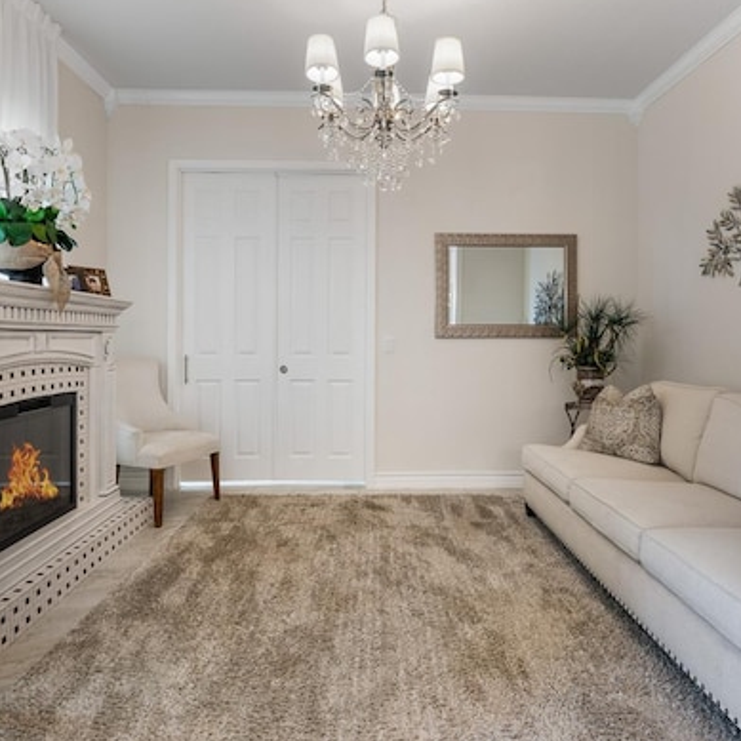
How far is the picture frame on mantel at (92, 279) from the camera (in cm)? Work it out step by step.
Edge pixels: (69, 278), (109, 283)
Actual size ~ 23.0 cm
Size in pixels = sqrt((109 - 69)**2 + (283 - 278)**2) = 40 px
Focal length ~ 560 px
Depth = focal length * actual size / size in pixels = 560 * 23.0 / 40 = 322.0 cm
